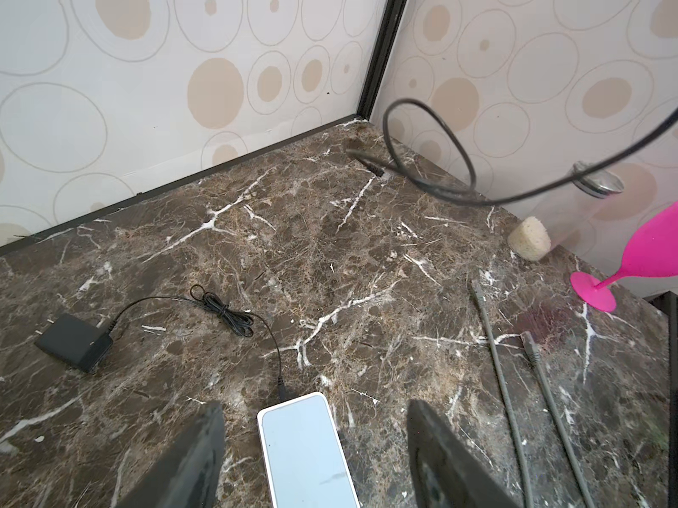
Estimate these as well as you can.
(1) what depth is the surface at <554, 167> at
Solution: 24.0 inches from the camera.
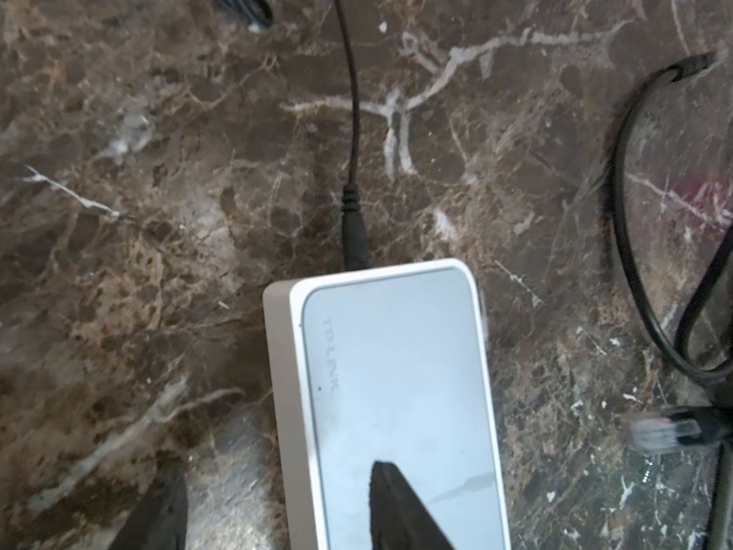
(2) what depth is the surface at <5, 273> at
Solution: 3.4 inches from the camera.
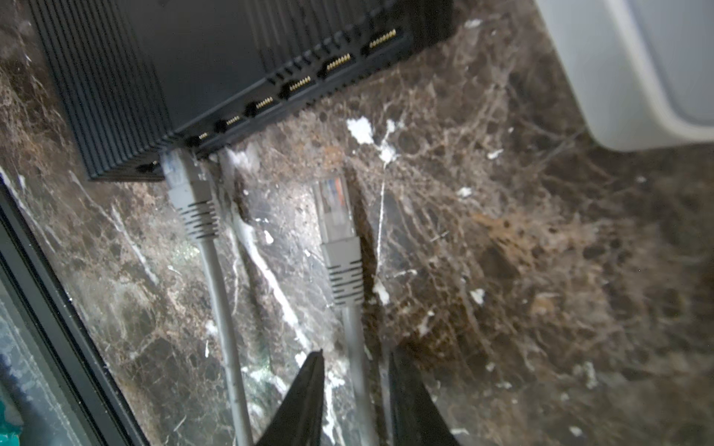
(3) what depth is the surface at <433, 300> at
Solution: 3.6 inches from the camera.
